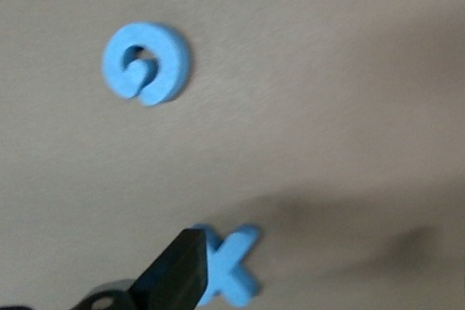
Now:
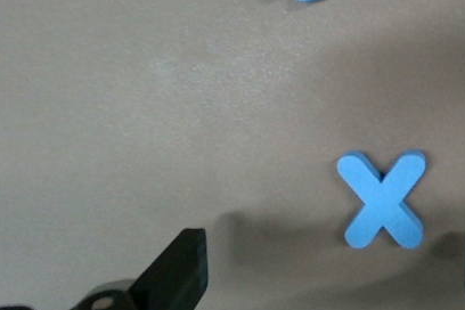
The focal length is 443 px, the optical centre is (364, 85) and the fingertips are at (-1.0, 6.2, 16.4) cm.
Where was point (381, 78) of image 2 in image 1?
[220, 165]
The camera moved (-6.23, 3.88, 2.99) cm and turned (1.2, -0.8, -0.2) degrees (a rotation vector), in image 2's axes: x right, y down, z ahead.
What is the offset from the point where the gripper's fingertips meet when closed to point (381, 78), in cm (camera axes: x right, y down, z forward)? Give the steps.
In image 1: (220, 165)
Lens distortion: small
Corrected for the turn = (220, 165) rotated by (-1.2, 0.8, 0.2) degrees = (226, 174)
Shift in x = 226 − 381 = -155 px
Pixels from centre = 226 − 364 = -138 px
Depth = (focal length × move right − pixels from centre × move ahead) ÷ shift = (443 × (-6.23) − (-138) × 2.99) ÷ (-155) = (-2759.89 − (-412.62)) ÷ (-155) = -2347.27 ÷ (-155) = 15.1 cm
Right of the camera = (x − centre x) × depth ÷ focal length = (381 − 364) × 15.1 ÷ 443 = 0.6 cm
Down from the camera = (y − centre y) × depth ÷ focal length = (78 − 85) × 15.1 ÷ 443 = -0.2 cm
From the fingertips = (right, down, depth) − fingertips = (0.6, -0.2, 15.1) − (-1.0, 6.2, 16.4) = (1.6, -6.4, -1.3) cm
If I closed now, would that point be between the fingertips? no
